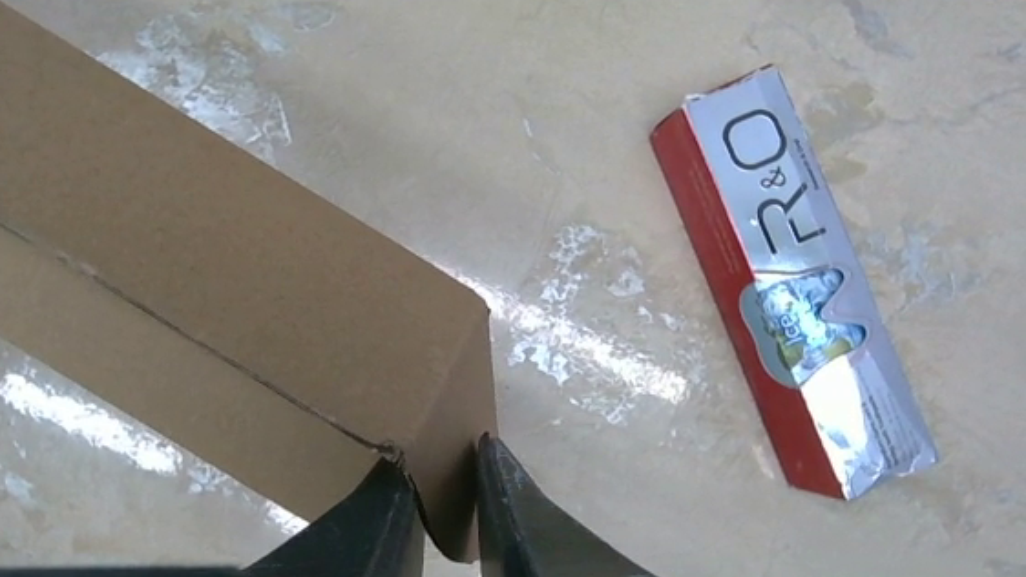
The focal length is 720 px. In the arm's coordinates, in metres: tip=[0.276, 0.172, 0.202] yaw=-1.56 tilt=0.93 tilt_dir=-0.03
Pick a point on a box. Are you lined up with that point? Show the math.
Box: at (37, 192)
Where the gripper would land if it went straight down: (449, 449)
Error right in the image ≈ -0.078 m
Error up in the image ≈ 0.050 m
Image right, in the arm's axes = (cos(yaw), sin(yaw)) = (cos(-1.56), sin(-1.56)) = (0.011, -1.000)
Image up, in the arm's axes = (-sin(yaw), cos(yaw)) = (1.000, 0.011)
Move = error right × image right + error up × image up = -0.078 × (0.011, -1.000) + 0.050 × (1.000, 0.011) = (0.049, 0.079) m
New position = tip + move = (0.276, 0.172) + (0.049, 0.079) = (0.325, 0.251) m
Length of the move = √(0.049² + 0.079²) = 0.093 m
Lined up (within 0.02 m)? 0.093 ≥ 0.02, so no
